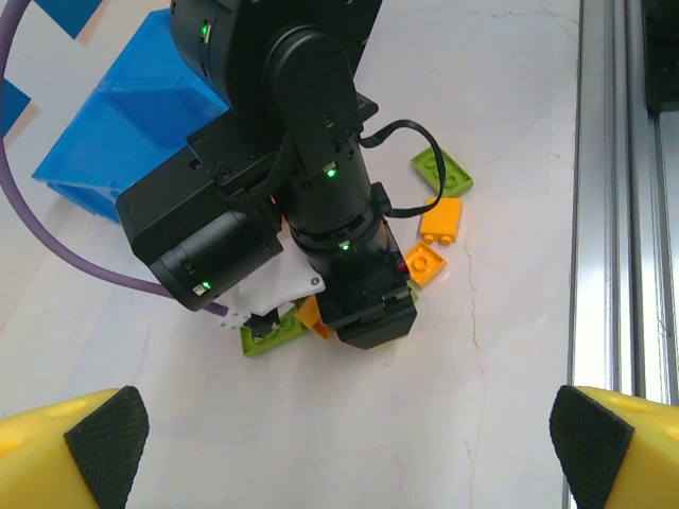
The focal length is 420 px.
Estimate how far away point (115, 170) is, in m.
0.595
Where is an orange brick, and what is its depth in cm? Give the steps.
Pixel: (439, 227)
Edges: (422, 221), (460, 221)
Size in pixels = 460 - 422 = 38 px
Physical size ~ 3.4 cm
Distance = focal length * physical size / size in pixels = 420 * 3.4 / 38 = 37.6 cm
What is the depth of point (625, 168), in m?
0.355
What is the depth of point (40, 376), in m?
0.507
